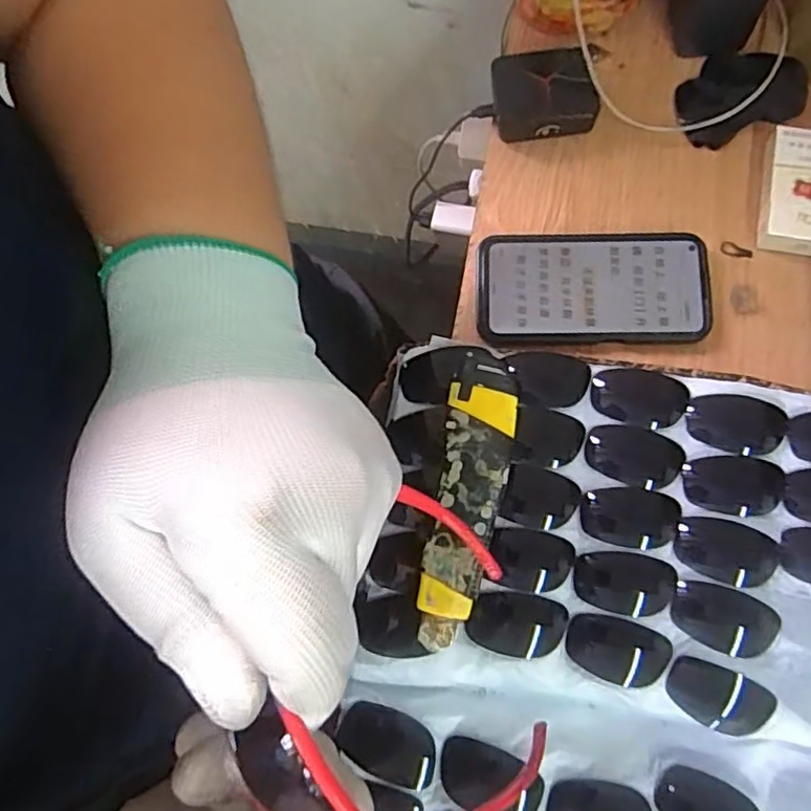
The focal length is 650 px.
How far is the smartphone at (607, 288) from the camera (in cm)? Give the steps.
Opposite edges: (476, 291), (710, 288)
Actual size across the line of sight ≈ 16.9 cm
Size in pixels = √((710 - 476)² + (291 - 288)²) = 234 px
Distance from the camera = focal length × actual size / size in pixels = 650 × 16.9 / 234 = 46.9 cm
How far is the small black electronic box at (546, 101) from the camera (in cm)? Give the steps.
Opposite edges: (492, 98), (599, 98)
Actual size across the line of sight ≈ 8.1 cm
Size in pixels = 599 - 492 = 107 px
Distance from the camera = focal length × actual size / size in pixels = 650 × 8.1 / 107 = 49.2 cm
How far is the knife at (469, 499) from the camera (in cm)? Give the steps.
Opposite edges: (489, 353), (446, 648)
Actual size across the line of sight ≈ 16.5 cm
Size in pixels = √((489 - 446)² + (648 - 353)²) = 298 px
Distance from the camera = focal length × actual size / size in pixels = 650 × 16.5 / 298 = 36.0 cm
